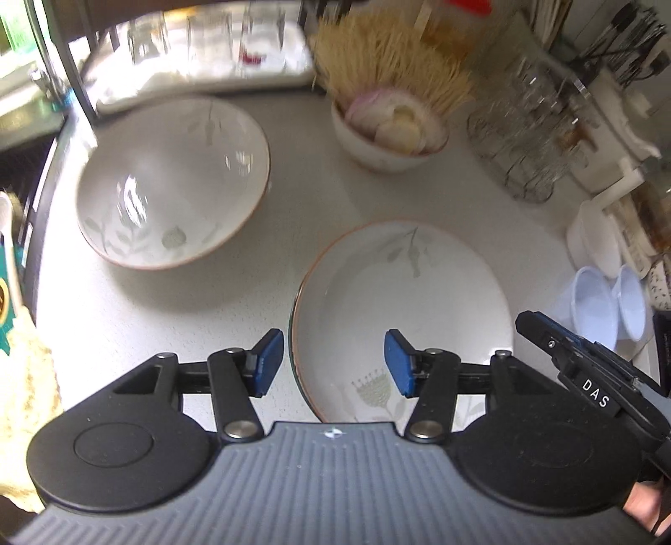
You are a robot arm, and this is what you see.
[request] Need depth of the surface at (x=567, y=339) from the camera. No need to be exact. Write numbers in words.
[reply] Six inches
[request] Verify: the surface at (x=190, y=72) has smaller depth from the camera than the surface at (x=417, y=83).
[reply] No
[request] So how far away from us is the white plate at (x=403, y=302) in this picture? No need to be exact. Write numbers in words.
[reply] Ten inches
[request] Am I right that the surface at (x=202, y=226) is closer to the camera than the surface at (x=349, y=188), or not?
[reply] Yes
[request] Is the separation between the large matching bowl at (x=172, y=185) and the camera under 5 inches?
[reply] No
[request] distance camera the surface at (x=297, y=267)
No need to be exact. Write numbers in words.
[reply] Ten inches
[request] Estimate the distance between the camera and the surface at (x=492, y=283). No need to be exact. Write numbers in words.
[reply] Ten inches
